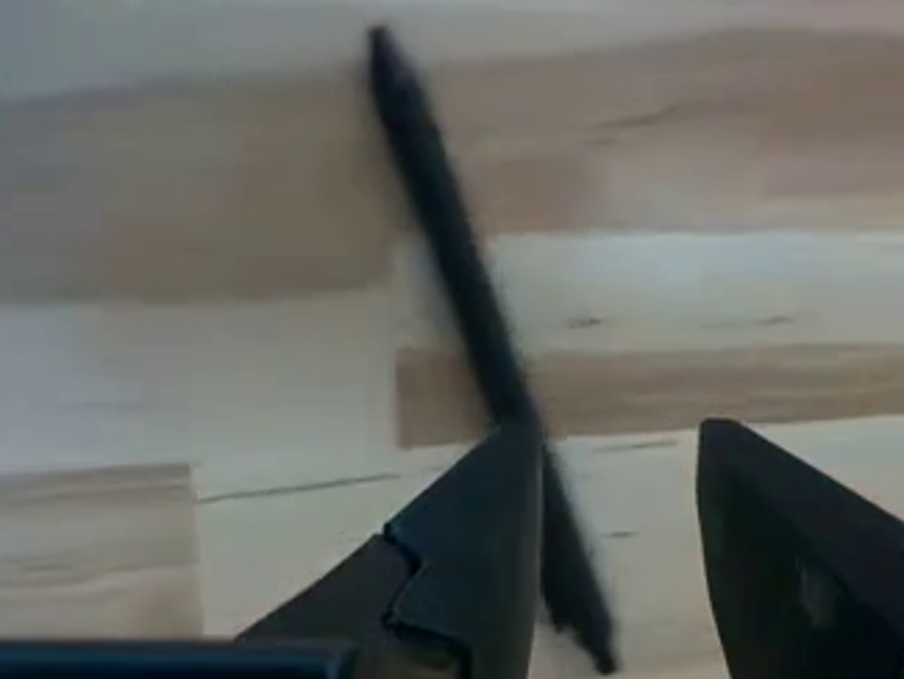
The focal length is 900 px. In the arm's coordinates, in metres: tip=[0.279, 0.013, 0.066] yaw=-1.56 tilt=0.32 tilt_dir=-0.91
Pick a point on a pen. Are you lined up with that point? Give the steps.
Pen: pixel (485, 343)
Going straight down, the gripper lands at: (501, 344)
Gap right in the picture ≈ -0.003 m
Gap up in the picture ≈ 0.000 m
Picture right, in the arm's axes = (cos(yaw), sin(yaw)) = (cos(-1.56), sin(-1.56)) = (0.011, -1.000)
Picture up, in the arm's axes = (-sin(yaw), cos(yaw)) = (1.000, 0.011)
Move = gap right * picture right + gap up * picture up = -0.003 * (0.011, -1.000) + 0.000 * (1.000, 0.011) = (0.000, 0.003) m
Target = tip + move = (0.279, 0.013) + (0.000, 0.003) = (0.279, 0.016) m
Length of the move = sqrt(0.000^2 + 0.003^2) = 0.003 m
Lined up (within 0.02 m)? 0.003 < 0.02, so yes
